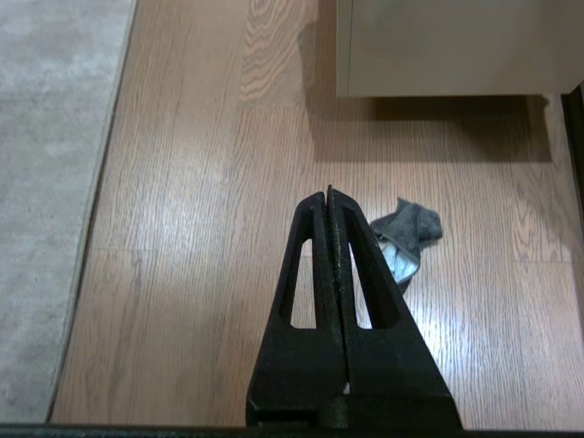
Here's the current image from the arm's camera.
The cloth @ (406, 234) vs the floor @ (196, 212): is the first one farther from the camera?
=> No.
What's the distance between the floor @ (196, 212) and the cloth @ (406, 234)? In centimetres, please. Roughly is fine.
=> 38 cm.
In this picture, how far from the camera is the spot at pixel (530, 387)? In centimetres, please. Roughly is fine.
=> 61 cm.
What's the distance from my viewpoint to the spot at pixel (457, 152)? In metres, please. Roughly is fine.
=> 0.73 m.
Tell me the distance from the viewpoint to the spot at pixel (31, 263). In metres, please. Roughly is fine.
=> 0.74 m.
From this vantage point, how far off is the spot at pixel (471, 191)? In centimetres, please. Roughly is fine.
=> 71 cm.
